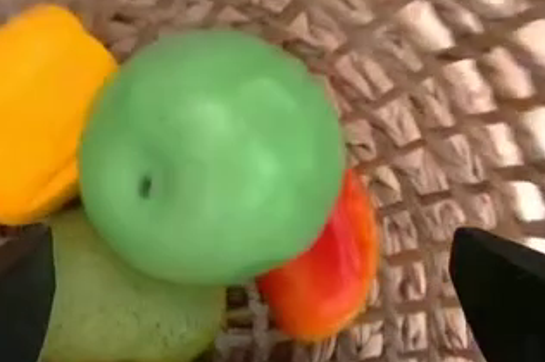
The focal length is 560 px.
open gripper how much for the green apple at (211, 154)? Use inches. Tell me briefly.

Width-wise, the green apple at (211, 154) comes in at 3.2 in.

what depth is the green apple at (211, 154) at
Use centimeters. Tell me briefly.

Along the camera's viewing axis, the green apple at (211, 154) is 15.8 cm out.

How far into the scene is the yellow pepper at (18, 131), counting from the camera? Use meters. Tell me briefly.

The yellow pepper at (18, 131) appears at a camera distance of 0.194 m.

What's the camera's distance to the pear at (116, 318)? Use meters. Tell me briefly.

In this image, the depth of the pear at (116, 318) is roughly 0.201 m.

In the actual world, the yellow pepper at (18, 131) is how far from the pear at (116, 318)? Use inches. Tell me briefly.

From the yellow pepper at (18, 131) to the pear at (116, 318) it is 3.0 in.

